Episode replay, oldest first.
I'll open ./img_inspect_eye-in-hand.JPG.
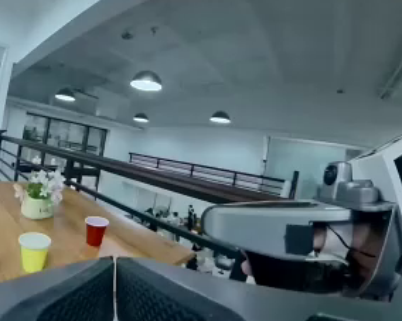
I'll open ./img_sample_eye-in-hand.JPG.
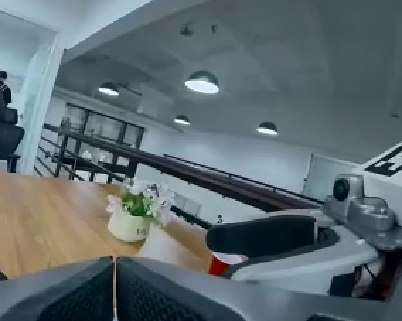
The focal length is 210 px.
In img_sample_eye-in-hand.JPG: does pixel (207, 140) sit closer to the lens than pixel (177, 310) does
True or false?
false
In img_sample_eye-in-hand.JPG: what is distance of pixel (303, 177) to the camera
Its depth is about 5.65 m.
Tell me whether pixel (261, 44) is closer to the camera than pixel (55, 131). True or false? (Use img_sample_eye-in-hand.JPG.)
false
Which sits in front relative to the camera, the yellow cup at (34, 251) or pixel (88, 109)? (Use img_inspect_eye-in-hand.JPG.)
It's the yellow cup at (34, 251).
